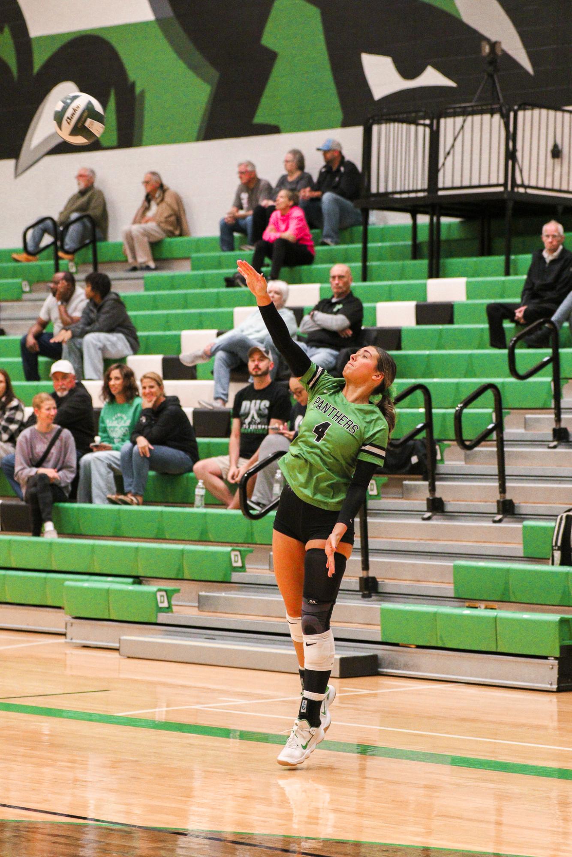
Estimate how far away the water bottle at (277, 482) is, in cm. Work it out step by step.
Edge pixels: (278, 467), (273, 501)
True span: about 20.6 cm
Span in pixels = sqrt((278 - 273)^2 + (501 - 467)^2) = 34 px
Focal length: about 2430 px
Depth = focal length * true span / span in pixels = 2430 * 20.6 / 34 = 1472.3 cm
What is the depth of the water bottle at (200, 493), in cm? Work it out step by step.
Edge pixels: (201, 479), (199, 508)
True span: about 18.7 cm
Span in pixels = sqrt((201 - 199)^2 + (508 - 479)^2) = 29 px
Depth = focal length * true span / span in pixels = 2430 * 18.7 / 29 = 1566.9 cm
